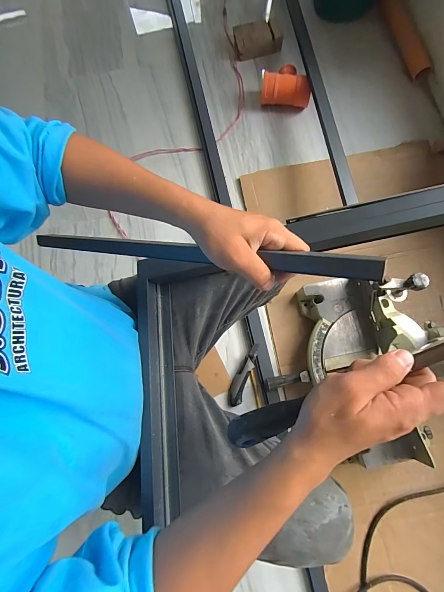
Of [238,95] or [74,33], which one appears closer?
[238,95]

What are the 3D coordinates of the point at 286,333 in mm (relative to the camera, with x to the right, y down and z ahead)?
(182, 106, 848)

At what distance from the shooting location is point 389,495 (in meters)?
0.73

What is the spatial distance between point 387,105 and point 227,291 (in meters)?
1.03

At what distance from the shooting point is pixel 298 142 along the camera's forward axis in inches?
39.59

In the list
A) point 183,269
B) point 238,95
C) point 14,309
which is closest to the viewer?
point 14,309

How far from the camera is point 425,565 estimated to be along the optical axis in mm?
682

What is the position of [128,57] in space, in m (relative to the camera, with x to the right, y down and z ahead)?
(-0.368, -0.938, 1.177)

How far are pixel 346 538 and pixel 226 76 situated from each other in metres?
1.30

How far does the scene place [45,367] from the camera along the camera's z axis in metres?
0.25

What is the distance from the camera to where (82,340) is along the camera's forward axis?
30.5cm

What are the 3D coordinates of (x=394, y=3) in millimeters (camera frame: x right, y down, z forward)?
(607, -1032, 1053)

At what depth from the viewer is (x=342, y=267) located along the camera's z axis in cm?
26.2

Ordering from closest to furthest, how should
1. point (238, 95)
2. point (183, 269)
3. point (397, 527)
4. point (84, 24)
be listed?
point (183, 269)
point (397, 527)
point (238, 95)
point (84, 24)

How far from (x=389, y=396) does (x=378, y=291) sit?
0.54 m

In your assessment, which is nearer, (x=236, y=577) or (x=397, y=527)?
(x=236, y=577)

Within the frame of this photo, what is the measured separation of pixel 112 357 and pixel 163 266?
0.518 feet

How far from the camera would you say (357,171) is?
102.2cm

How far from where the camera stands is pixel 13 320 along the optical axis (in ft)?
0.77

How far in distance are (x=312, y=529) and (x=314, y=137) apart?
105.0cm

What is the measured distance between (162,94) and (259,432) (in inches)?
46.01

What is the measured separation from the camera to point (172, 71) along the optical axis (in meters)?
1.06

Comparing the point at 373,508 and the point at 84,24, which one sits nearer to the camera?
the point at 373,508
